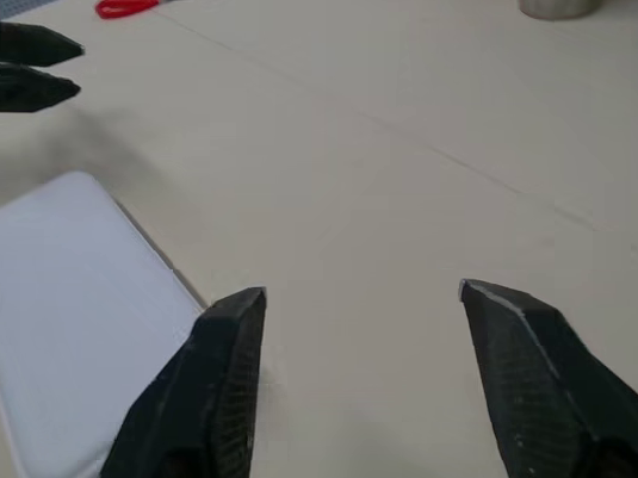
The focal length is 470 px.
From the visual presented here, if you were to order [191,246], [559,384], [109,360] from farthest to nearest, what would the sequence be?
[191,246] → [109,360] → [559,384]

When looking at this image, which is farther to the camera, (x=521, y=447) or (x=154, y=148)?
(x=154, y=148)

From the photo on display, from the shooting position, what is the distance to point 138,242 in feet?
0.848

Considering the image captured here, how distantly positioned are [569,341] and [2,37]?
1.250ft

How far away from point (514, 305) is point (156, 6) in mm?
662

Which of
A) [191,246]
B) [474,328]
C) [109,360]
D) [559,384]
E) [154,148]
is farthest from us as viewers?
[154,148]

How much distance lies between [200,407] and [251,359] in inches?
0.85

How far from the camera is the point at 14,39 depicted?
1.053 ft

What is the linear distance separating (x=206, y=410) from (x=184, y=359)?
1.0 cm

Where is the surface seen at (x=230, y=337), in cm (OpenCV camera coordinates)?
(-1.4, 1.5, 7.2)

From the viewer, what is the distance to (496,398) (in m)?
0.082

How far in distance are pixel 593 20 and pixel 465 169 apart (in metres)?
0.239

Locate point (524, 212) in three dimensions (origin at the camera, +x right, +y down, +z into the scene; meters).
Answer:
(0.112, -0.014, 0.256)

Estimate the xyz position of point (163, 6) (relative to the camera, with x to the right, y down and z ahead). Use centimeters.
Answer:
(-19.8, -29.7, 60.5)

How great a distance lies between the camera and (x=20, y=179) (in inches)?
13.76

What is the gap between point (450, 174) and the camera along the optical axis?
0.941 feet

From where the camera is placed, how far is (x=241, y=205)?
290 mm

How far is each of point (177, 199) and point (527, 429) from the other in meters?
0.271

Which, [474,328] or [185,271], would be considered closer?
[474,328]

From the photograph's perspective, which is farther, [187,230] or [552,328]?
[187,230]

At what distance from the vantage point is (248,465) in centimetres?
7.7

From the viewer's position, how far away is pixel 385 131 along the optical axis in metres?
0.329

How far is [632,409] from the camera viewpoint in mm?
60
